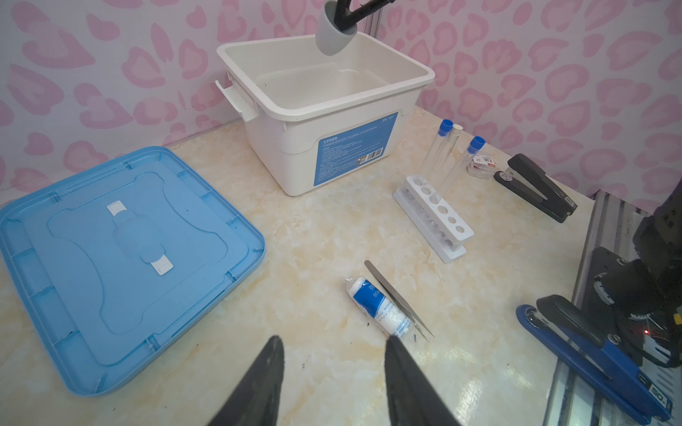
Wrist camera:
Query: Say how far the tool tip is from the bottle. No need to be exact.
Result: approximately 23 centimeters
Query: left or right of the gripper, the white bin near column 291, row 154?
Result: left
Query: How far forward, along the gripper's axis, is the white bin from the tips of the jaws? No need to be exact.
Result: approximately 30 centimeters
